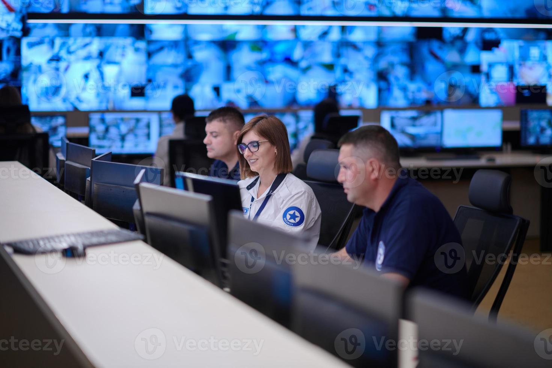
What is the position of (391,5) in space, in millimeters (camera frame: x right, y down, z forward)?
(1360, -2101, 6566)

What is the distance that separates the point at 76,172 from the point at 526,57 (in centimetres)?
578

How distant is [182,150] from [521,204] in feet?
11.1

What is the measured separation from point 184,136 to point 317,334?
378 centimetres

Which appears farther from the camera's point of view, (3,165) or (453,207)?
(453,207)

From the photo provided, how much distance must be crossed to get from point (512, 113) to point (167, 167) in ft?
12.0

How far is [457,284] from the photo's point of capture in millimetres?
1758

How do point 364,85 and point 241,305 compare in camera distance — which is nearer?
point 241,305

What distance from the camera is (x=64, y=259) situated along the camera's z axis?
5.14 feet

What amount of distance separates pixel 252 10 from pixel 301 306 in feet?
18.8

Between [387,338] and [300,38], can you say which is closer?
[387,338]

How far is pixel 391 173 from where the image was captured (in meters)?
1.84

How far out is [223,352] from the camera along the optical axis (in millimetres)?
971

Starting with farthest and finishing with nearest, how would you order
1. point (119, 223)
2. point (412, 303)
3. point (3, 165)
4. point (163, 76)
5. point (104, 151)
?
point (163, 76), point (104, 151), point (3, 165), point (119, 223), point (412, 303)

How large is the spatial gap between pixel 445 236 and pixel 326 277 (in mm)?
866

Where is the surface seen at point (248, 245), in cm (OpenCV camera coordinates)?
(-6, 14, 125)

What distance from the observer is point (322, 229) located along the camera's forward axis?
2.71m

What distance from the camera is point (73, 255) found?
159 cm

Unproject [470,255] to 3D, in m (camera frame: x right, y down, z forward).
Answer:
(0.75, 0.28, 2.16)

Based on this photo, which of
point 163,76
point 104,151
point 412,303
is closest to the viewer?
point 412,303

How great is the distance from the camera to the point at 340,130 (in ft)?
17.0

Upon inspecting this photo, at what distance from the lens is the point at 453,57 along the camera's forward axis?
264 inches

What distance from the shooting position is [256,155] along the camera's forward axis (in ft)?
7.95
